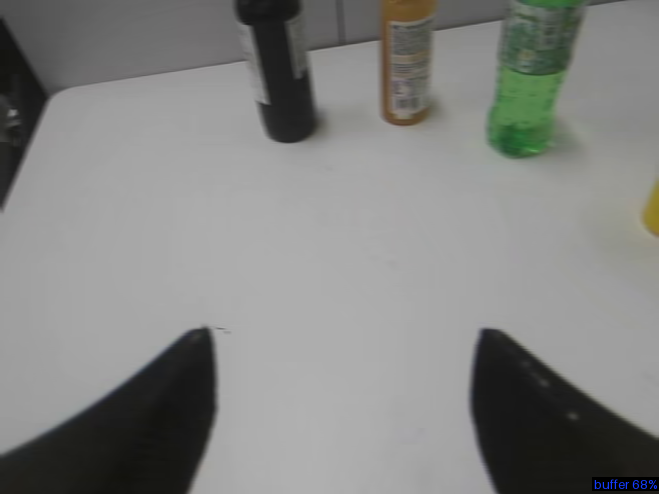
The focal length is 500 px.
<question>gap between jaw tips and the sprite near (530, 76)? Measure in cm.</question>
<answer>36.1</answer>
